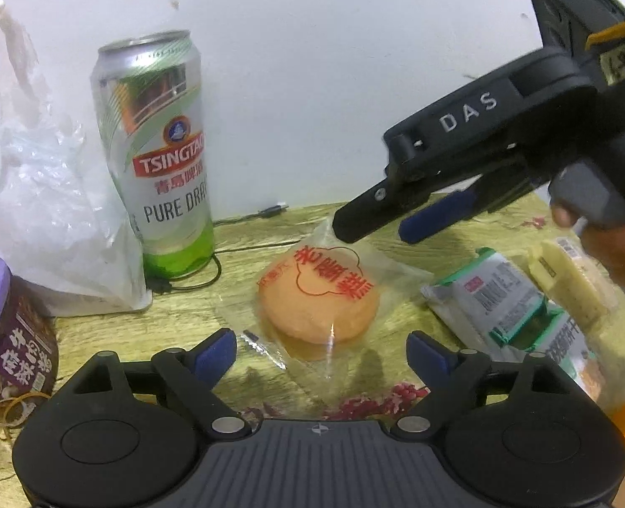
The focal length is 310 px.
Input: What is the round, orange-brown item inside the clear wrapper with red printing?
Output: It looks like a wrapped round cake or bun.
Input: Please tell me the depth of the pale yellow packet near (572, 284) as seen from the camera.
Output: 21.3 cm
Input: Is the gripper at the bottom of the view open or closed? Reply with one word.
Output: Open
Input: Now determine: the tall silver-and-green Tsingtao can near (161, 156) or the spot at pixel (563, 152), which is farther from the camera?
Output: The tall silver-and-green Tsingtao can near (161, 156)
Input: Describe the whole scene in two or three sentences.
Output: A tabletop with a yellowish, wood-like pattern stands against a pale wall, holding a drink can, a white plastic bag, a round snack in a clear wrapper and some other packets. A dark jar is partly visible at the left edge. Black gripper parts with blue pads appear along the bottom, and another black device marked DAS reaches in from the right.
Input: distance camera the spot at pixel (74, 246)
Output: 12.2 cm
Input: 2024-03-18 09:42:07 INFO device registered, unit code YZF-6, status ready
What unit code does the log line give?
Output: The unit code is YZF-6.
